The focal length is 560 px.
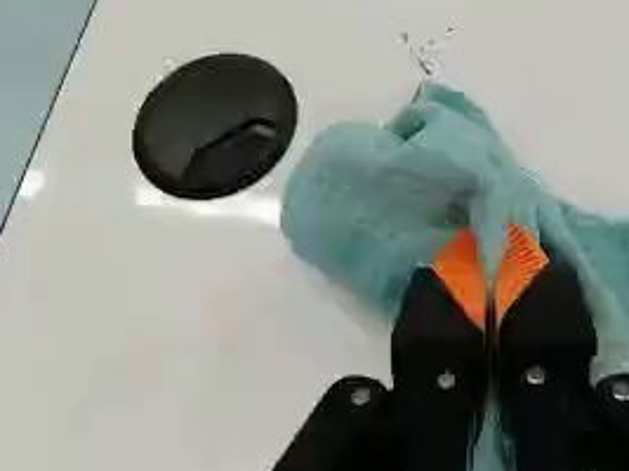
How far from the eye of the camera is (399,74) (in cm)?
31.4

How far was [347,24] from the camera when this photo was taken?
332 mm

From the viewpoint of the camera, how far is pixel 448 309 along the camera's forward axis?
0.145 meters

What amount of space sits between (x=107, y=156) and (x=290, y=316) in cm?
14.0

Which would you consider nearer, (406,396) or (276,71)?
(406,396)

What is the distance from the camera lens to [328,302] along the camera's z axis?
0.960 ft

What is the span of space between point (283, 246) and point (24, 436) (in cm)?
13.9

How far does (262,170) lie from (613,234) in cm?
18.5

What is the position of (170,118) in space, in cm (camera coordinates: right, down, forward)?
(-7.7, -6.6, 34.4)

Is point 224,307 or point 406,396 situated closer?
point 406,396

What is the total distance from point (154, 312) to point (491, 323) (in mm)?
213

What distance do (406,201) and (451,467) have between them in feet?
0.293

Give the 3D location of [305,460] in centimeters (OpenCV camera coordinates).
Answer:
(0.0, 4.3, 12.1)

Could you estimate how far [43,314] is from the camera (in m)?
0.333

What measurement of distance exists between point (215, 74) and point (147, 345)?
148 millimetres

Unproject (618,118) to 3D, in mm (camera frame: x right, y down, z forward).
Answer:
(161, -61, 270)

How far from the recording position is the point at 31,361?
328 millimetres

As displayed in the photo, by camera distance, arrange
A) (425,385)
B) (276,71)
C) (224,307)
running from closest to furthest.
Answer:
(425,385), (224,307), (276,71)

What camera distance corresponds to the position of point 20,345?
1.088 feet

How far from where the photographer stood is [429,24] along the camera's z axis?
1.037 ft

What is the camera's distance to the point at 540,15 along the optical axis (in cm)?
29.8

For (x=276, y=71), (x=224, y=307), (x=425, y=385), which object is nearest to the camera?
(x=425, y=385)

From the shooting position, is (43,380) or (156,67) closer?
(43,380)
